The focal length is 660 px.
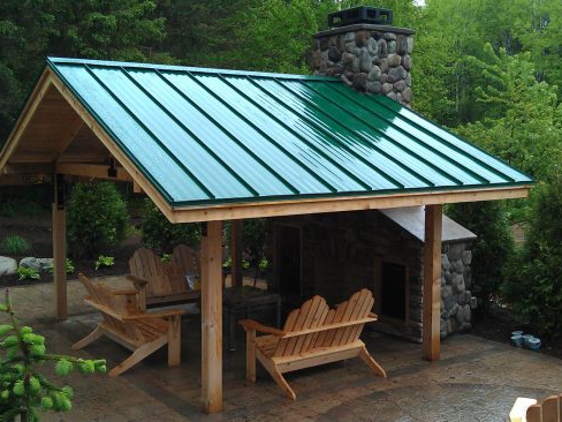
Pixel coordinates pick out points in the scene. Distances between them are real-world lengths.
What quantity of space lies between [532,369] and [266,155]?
13.2 ft

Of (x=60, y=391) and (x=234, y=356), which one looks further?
(x=234, y=356)

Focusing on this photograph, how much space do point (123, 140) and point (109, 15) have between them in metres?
13.6

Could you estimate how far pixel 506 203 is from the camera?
43.4 ft

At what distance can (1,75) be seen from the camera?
1617cm

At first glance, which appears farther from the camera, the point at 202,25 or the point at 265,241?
the point at 202,25

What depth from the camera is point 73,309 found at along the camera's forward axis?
10.5 metres

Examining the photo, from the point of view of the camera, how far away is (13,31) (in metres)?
16.3

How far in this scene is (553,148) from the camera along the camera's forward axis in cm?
1264

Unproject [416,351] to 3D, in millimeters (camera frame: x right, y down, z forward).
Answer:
(1725, 1783, 8404)

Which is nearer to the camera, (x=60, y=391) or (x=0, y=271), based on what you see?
(x=60, y=391)

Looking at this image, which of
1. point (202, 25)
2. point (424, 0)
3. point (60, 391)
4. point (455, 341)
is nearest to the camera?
point (60, 391)

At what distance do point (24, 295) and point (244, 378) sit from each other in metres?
5.78

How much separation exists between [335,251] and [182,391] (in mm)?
3651

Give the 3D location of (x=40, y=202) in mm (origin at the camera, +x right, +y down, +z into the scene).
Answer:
(-7954, -286, 21924)

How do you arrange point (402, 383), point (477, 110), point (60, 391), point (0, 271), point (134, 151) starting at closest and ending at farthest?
1. point (60, 391)
2. point (134, 151)
3. point (402, 383)
4. point (0, 271)
5. point (477, 110)

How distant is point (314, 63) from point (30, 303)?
6171 millimetres

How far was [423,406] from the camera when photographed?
256 inches

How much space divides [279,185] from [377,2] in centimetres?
1313

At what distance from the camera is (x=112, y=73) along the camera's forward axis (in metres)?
7.80

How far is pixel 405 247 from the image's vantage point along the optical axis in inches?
344

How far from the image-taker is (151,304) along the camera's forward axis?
30.2 feet

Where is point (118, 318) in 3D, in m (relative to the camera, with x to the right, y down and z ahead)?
(-1.83, 1.21, 7.44)
